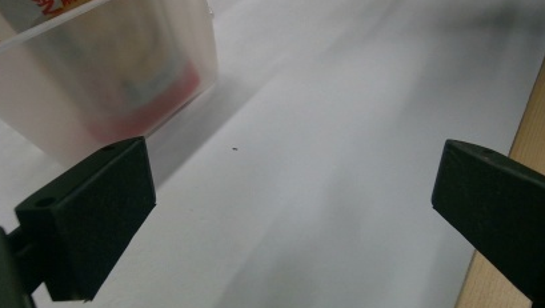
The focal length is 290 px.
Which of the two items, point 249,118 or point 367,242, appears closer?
point 367,242

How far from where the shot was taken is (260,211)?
0.537ft

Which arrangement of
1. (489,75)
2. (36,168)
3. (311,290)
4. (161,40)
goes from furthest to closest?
1. (489,75)
2. (36,168)
3. (161,40)
4. (311,290)

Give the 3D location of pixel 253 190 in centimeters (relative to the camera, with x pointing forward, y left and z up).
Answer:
(17.3, 1.1, -2.1)

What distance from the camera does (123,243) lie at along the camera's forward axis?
0.073m

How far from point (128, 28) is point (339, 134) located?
5.43 inches

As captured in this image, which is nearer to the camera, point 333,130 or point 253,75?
point 333,130

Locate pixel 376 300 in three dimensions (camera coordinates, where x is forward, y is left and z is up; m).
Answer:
(0.132, -0.048, -0.067)

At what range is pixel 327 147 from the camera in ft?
0.617

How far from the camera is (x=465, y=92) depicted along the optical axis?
21.0 cm

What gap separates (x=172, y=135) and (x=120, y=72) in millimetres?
56

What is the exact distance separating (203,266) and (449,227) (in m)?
0.130

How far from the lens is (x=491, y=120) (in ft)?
0.630

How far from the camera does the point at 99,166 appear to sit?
2.73 inches

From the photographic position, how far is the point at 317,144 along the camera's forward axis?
7.48 inches

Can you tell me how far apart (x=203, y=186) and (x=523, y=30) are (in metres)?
0.303

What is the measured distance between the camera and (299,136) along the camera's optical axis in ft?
0.639

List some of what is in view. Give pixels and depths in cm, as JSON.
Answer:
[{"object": "bin", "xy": [101, 75], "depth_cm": 15.2}]
